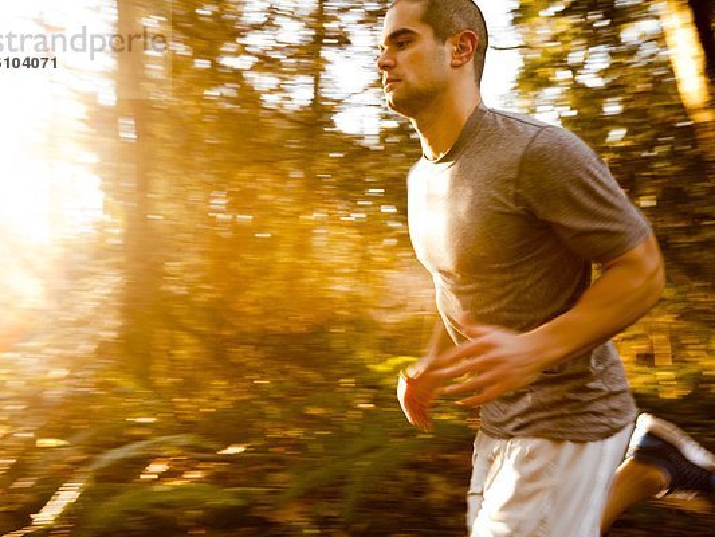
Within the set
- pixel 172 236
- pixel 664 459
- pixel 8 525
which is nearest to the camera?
pixel 664 459

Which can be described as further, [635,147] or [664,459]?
[635,147]

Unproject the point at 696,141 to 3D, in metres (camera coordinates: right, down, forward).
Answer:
(1.90, -0.71, 4.16)

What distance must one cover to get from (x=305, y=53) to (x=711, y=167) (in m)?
2.50

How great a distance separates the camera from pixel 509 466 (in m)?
1.90

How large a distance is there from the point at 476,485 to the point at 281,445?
2.20 metres

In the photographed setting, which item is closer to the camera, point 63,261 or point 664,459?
point 664,459

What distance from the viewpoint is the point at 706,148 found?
4124 millimetres

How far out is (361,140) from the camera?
4.63 metres

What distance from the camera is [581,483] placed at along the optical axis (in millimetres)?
1847

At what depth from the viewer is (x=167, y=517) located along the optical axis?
3678 mm

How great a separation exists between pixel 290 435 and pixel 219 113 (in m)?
1.97

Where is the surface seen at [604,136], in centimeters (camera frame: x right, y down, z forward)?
(144, -77, 434)

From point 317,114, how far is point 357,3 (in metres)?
0.77

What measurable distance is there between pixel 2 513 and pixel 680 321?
382 cm

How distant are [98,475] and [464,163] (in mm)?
2841

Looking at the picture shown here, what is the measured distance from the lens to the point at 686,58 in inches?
163

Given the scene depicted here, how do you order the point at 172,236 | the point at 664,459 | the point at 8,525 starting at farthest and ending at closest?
the point at 172,236, the point at 8,525, the point at 664,459

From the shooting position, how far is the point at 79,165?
4.48 meters

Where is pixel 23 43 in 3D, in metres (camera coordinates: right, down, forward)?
(-2.00, -1.35, 4.52)

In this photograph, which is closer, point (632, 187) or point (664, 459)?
point (664, 459)

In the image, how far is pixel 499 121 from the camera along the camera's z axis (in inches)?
76.5

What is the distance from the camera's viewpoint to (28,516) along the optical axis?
380cm
